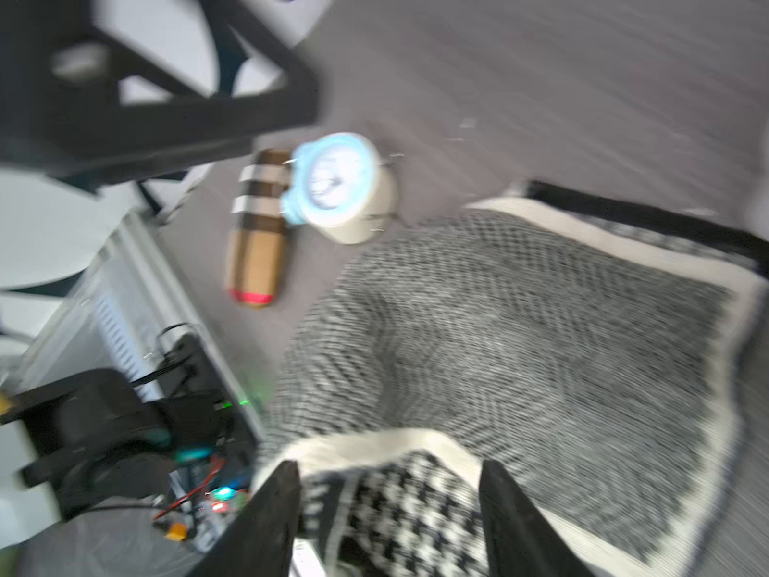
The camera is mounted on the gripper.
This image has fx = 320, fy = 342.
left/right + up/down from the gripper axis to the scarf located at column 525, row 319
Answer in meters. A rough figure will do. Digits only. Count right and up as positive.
(+0.09, -0.04)
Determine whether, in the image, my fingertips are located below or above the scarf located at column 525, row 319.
below
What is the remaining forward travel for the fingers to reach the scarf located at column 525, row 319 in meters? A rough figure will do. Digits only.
0.15
